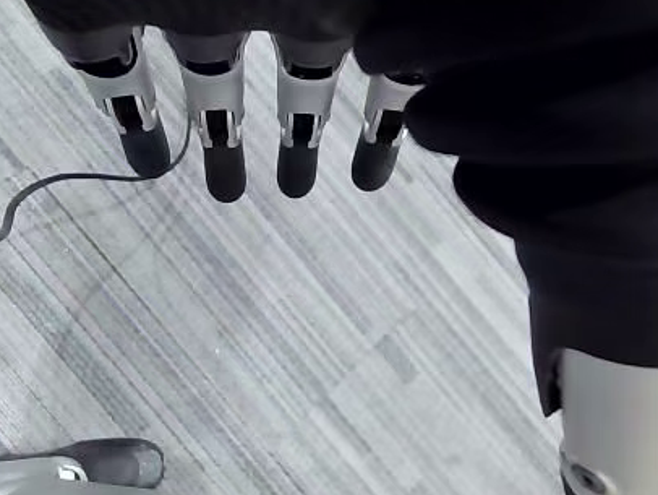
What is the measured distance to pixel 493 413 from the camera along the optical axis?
681 millimetres

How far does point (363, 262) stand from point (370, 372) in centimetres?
14.8

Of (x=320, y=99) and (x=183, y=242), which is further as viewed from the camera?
(x=183, y=242)

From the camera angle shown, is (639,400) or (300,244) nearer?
(639,400)

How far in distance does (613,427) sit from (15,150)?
659 mm

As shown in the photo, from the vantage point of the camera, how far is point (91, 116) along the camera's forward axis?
0.60 m

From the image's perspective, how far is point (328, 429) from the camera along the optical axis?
609 millimetres

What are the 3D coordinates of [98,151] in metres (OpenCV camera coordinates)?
(-0.284, -0.117, 0.600)

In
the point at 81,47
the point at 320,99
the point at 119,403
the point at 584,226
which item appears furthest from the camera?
the point at 119,403

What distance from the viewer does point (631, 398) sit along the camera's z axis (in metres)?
0.07

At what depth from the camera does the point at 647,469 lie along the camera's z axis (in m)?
0.07

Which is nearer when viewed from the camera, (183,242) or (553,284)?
(553,284)

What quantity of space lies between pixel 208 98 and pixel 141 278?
0.48 m

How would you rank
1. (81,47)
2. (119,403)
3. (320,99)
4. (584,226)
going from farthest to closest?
(119,403)
(320,99)
(81,47)
(584,226)

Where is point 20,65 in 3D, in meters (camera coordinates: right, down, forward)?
(-0.372, -0.218, 0.589)

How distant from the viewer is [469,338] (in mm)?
698

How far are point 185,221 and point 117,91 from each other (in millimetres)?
489

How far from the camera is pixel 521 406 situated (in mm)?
695

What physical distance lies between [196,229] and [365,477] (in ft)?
1.24

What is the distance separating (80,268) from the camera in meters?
0.57

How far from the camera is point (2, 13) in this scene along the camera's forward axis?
59.7 cm

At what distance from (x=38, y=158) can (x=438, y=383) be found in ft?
1.90

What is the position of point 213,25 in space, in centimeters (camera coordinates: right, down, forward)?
(-2.1, -4.0, 8.9)
